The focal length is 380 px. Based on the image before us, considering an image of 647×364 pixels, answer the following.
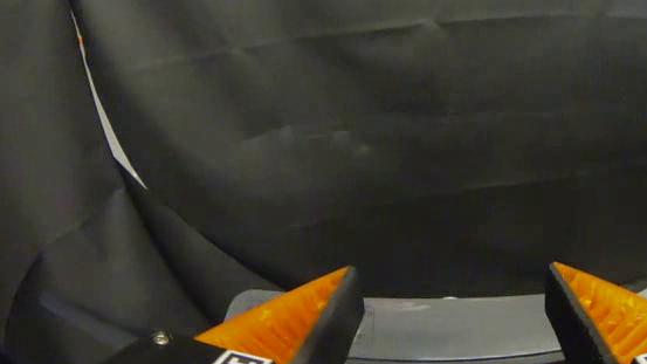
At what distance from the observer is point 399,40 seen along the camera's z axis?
1.842 feet

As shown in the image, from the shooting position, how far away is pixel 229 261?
2.751 ft

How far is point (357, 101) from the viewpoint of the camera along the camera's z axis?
630mm

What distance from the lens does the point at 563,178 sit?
2.208ft

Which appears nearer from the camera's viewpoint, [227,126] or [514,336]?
[514,336]

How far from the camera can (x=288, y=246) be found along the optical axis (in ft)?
2.64

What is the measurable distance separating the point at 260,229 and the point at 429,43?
0.52 metres

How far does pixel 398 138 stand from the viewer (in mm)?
667

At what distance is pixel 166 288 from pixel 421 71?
0.68m

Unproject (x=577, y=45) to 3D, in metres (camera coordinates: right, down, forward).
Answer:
(0.424, -0.266, 0.508)

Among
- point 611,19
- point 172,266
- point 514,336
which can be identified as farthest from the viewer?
point 172,266

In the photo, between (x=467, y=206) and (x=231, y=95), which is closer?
(x=231, y=95)

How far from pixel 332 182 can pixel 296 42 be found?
0.958ft

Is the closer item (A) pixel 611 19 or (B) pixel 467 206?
(A) pixel 611 19

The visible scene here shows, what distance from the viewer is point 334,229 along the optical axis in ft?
2.57

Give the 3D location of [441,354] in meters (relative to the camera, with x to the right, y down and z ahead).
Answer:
(0.084, 0.173, 0.289)

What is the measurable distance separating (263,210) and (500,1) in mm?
600

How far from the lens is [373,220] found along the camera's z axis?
77.1cm

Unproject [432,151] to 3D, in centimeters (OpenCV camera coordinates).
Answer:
(19.7, -6.3, 67.6)

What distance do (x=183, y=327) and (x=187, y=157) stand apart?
0.41 meters

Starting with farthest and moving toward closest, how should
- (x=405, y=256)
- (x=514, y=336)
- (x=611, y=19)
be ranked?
(x=405, y=256), (x=611, y=19), (x=514, y=336)

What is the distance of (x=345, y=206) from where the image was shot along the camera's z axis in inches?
29.44
